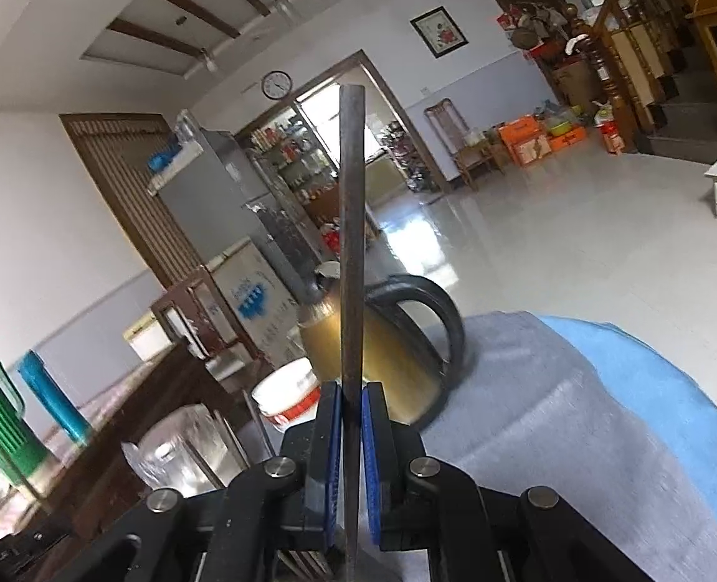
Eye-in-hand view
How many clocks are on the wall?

One

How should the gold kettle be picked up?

By its black handle

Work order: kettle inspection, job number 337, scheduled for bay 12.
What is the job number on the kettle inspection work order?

The job number is 337.

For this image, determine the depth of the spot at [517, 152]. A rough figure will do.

3.6 metres

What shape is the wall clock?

The wall clock is round.

